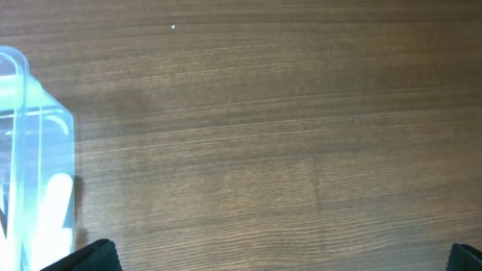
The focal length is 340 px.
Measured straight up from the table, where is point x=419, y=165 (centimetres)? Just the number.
0.0
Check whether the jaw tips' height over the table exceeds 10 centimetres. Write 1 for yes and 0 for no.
1
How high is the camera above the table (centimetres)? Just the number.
34.2
